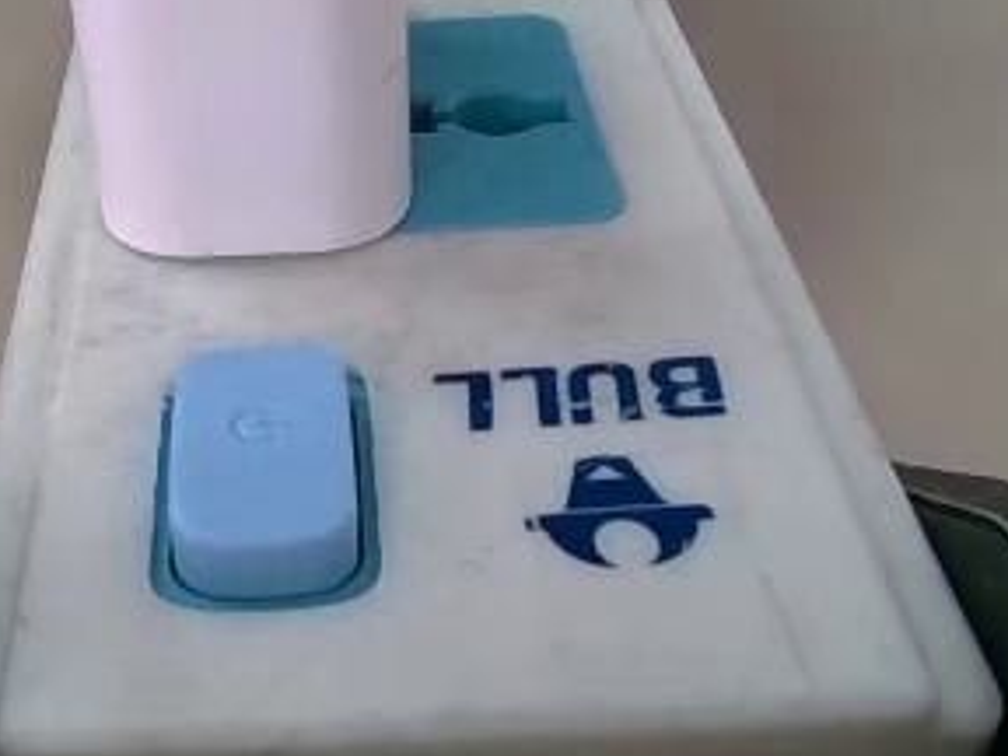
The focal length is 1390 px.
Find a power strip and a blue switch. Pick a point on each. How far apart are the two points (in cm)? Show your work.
Power strip: pixel (649, 663), depth ≈ 7.0 cm
Blue switch: pixel (260, 467), depth ≈ 7.7 cm
Difference across the image ≈ 2.2 cm
Depth difference = 7.7 − 7.0 = 0.7 cm
Straight-line distance = √(difference across the image² + depth difference²) = √(2.2² + 0.7²) = 2.3 cm
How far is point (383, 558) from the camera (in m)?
0.077
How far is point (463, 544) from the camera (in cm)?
7.7
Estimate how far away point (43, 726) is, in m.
0.068
